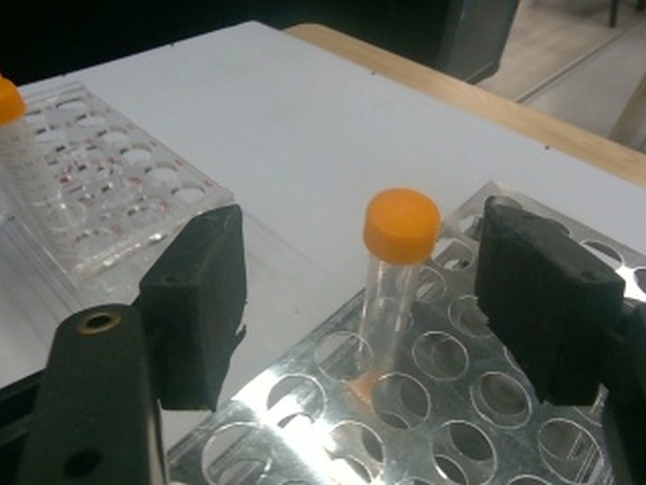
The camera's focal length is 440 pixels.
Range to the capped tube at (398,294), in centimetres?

13.9 centimetres

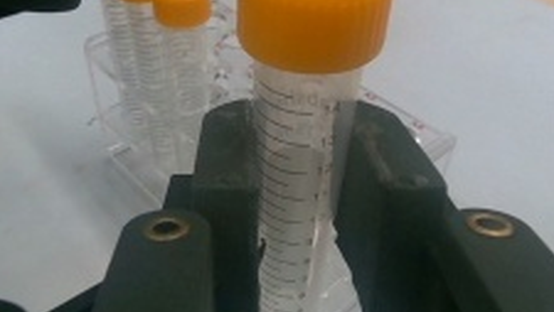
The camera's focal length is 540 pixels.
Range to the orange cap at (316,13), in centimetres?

5.9 centimetres

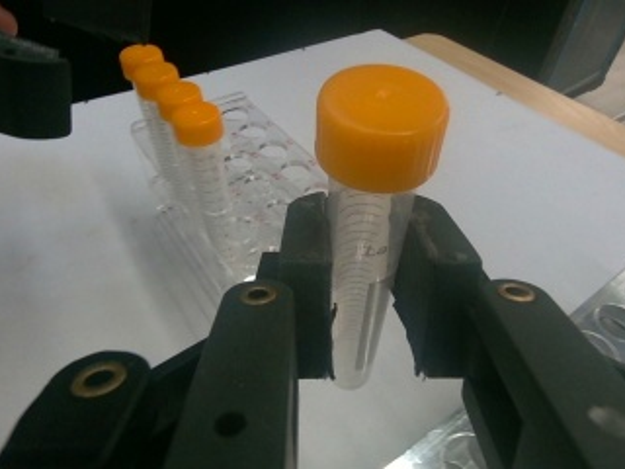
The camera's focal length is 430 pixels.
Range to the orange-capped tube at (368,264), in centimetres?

8.4 centimetres

